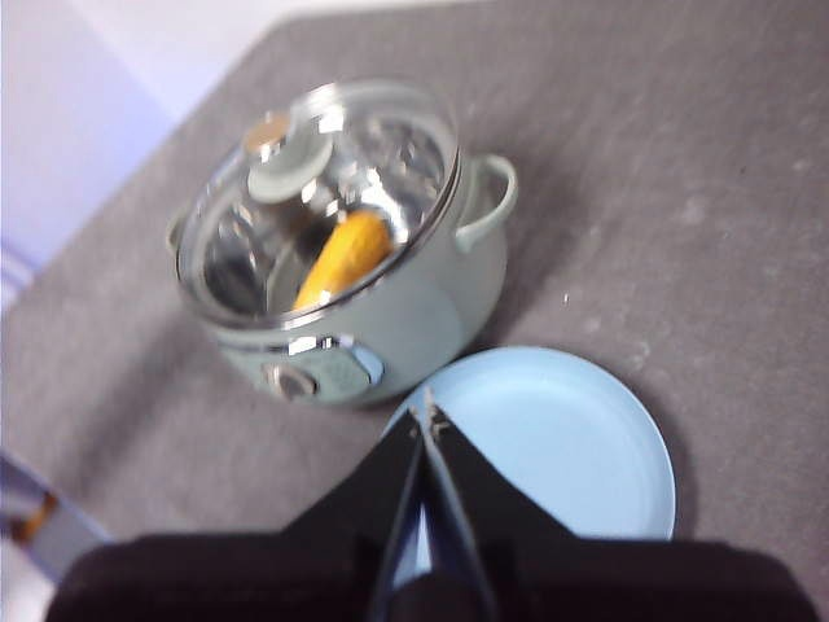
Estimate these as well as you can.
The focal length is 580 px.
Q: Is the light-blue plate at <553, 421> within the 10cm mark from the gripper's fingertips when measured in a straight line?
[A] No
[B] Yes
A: A
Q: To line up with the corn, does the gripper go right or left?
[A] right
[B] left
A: B
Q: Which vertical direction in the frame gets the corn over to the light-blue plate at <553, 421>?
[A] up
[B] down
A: B
